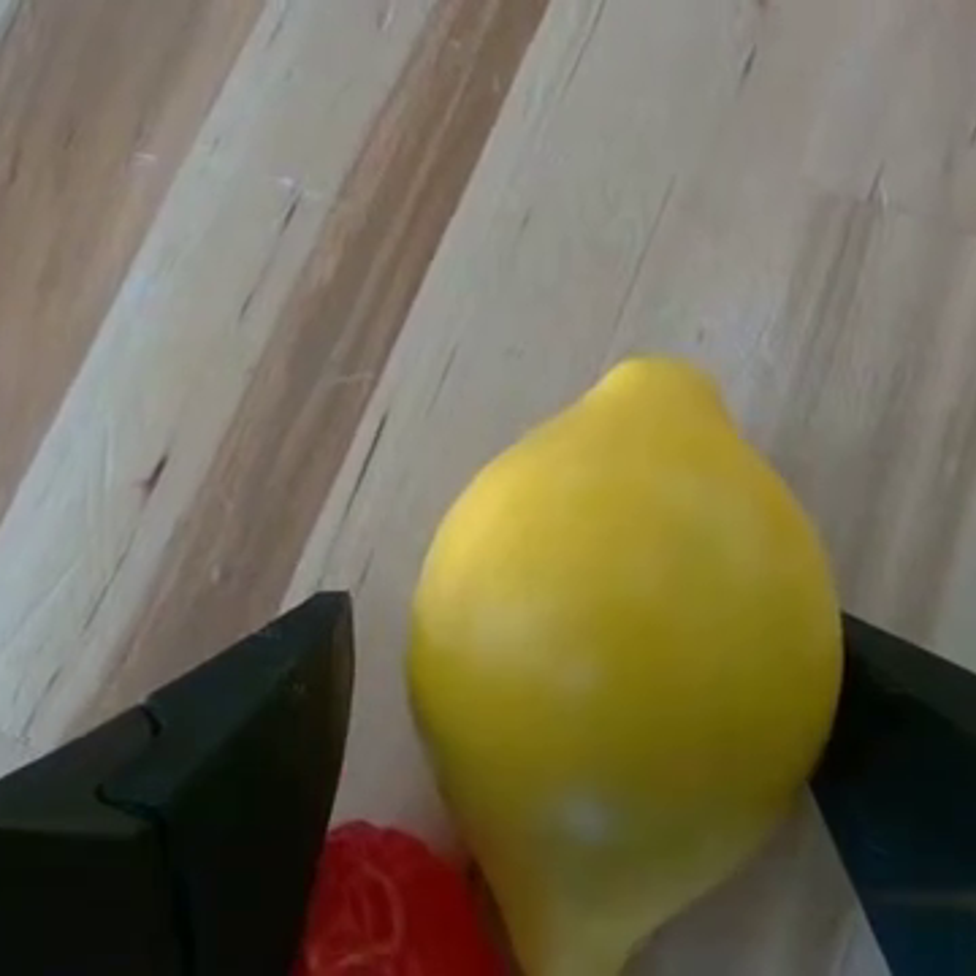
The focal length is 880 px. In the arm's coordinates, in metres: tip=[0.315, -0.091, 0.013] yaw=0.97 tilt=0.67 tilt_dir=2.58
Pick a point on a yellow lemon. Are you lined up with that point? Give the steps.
Yellow lemon: at (619, 652)
Spot straight below the gripper: (564, 648)
Error right in the picture: about 0.003 m
Error up in the picture: about -0.006 m
Picture right, in the arm's axes = (cos(yaw), sin(yaw)) = (cos(0.97), sin(0.97)) = (0.565, 0.825)
Picture up, in the arm's axes = (-sin(yaw), cos(yaw)) = (-0.825, 0.565)
Move = error right * picture right + error up * picture up = 0.003 * (0.565, 0.825) + (-0.006) * (-0.825, 0.565) = (0.007, -0.001) m
Goal = tip + move = (0.315, -0.091) + (0.007, -0.001) = (0.322, -0.092) m
Distance to move = sqrt(0.007^2 + (-0.001)^2) = 0.007 m
Lined up (within 0.02 m)? 0.007 < 0.02, so yes
